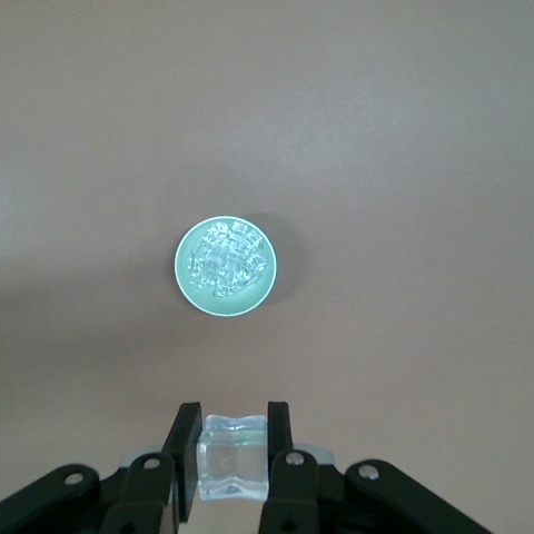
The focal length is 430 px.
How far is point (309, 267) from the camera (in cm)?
61.7
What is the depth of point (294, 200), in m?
0.600
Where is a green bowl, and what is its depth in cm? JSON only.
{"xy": [235, 305], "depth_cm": 58.7}
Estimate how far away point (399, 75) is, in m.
0.572
